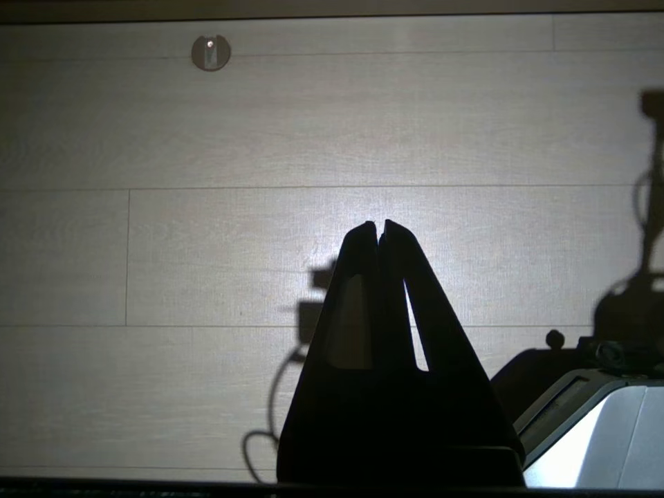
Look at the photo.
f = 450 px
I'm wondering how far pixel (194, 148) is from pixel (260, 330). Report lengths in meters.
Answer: 0.278m
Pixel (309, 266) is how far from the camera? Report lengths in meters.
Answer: 0.636m
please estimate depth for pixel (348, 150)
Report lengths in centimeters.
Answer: 64.1cm
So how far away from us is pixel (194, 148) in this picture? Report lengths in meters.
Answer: 0.653m
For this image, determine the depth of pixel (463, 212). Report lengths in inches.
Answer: 24.8in
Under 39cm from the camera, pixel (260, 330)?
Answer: no
